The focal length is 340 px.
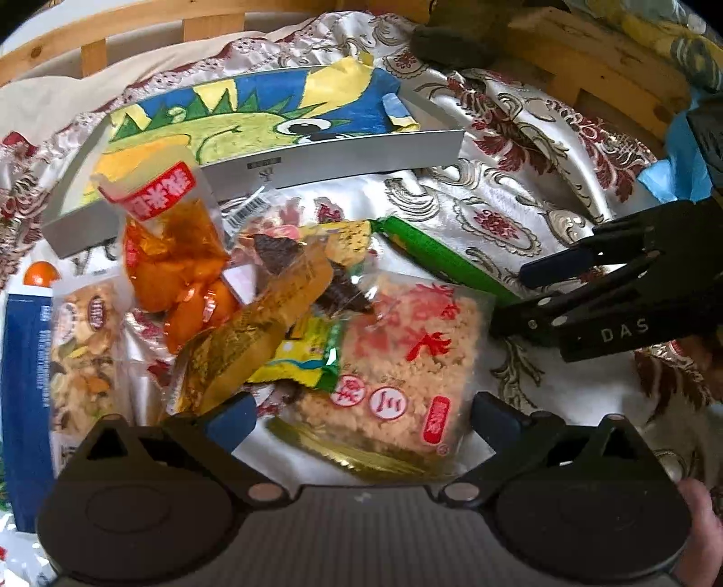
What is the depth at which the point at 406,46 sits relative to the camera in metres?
0.365

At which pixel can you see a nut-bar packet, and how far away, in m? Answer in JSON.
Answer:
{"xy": [82, 352], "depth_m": 0.104}

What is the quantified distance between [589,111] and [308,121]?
0.390m

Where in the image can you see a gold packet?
(253, 334)

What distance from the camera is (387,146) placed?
23.1cm

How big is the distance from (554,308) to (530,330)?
2.6cm

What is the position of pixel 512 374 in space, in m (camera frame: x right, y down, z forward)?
(0.080, 0.033, 0.167)

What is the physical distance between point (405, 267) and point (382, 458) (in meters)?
0.128

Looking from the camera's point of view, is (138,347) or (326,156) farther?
(326,156)

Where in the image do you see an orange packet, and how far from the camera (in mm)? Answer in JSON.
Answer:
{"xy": [176, 253], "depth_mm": 137}

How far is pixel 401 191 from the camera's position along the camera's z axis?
0.245 m

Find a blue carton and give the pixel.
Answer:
(23,384)

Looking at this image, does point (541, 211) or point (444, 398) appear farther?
point (541, 211)

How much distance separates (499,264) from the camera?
229 millimetres

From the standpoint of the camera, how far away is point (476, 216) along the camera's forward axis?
266mm

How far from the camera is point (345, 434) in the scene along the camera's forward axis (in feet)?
0.426

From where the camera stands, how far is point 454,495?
58mm

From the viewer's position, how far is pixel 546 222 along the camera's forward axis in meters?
0.257

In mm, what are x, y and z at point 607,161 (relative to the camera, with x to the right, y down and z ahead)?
(293, -183, 292)

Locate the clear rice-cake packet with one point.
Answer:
(398, 361)

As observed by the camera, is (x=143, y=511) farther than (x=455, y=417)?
No

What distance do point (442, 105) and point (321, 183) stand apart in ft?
0.795
